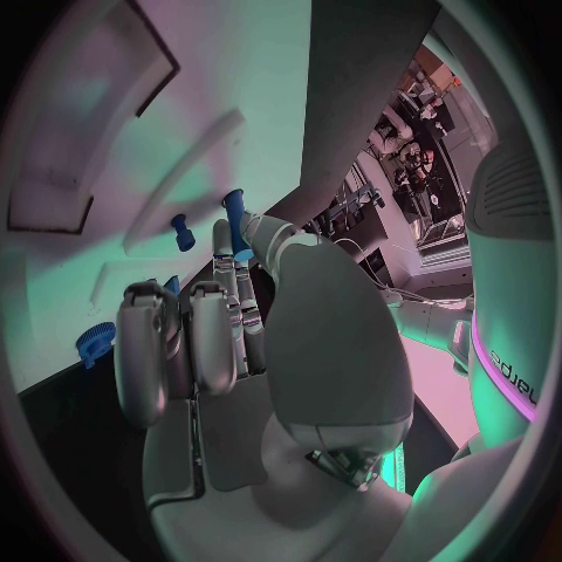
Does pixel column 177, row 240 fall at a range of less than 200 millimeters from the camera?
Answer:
Yes.
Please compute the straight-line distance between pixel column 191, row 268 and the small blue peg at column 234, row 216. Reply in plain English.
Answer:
The distance separating pixel column 191, row 268 and the small blue peg at column 234, row 216 is roughly 125 millimeters.
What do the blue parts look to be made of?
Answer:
Probably plastic
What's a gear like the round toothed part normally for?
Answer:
It meshes with other gears to pass on rotation.
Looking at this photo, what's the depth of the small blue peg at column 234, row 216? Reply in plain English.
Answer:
The small blue peg at column 234, row 216 lies at roughly 123 millimeters from the camera.
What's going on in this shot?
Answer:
A robot hand is reaching over a pale surface with several blue parts on it, with a cluttered workspace in the background.
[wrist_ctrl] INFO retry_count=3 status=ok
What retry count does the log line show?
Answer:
The retry count is 3.
